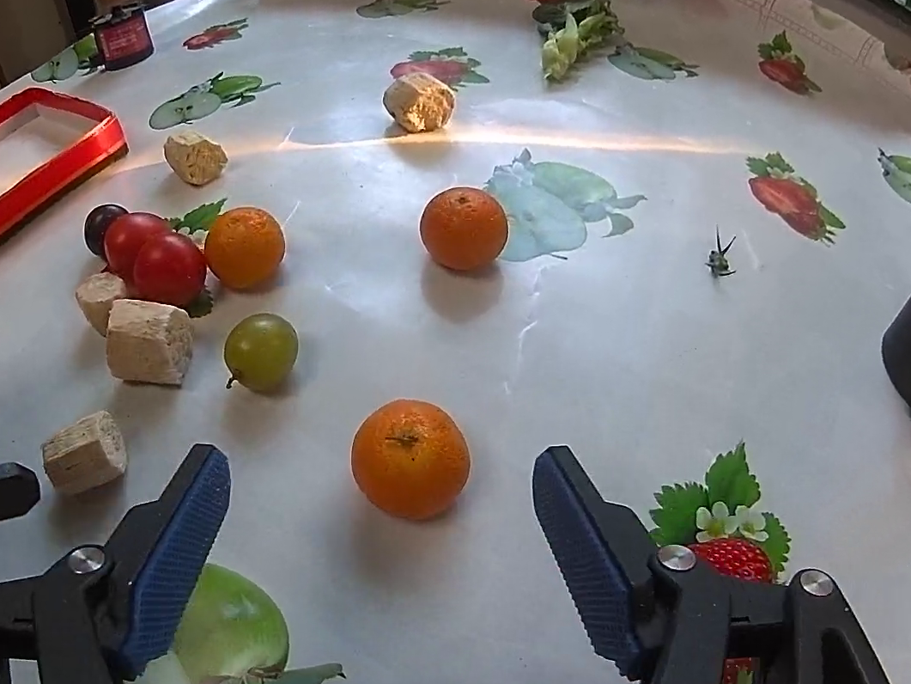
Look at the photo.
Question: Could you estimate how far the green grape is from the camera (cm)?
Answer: 18.0 cm.

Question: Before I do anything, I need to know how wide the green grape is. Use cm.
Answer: 2.6 cm.

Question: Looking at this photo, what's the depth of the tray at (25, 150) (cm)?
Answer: 35.4 cm.

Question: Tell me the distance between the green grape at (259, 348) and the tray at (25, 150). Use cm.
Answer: 34.2 cm.

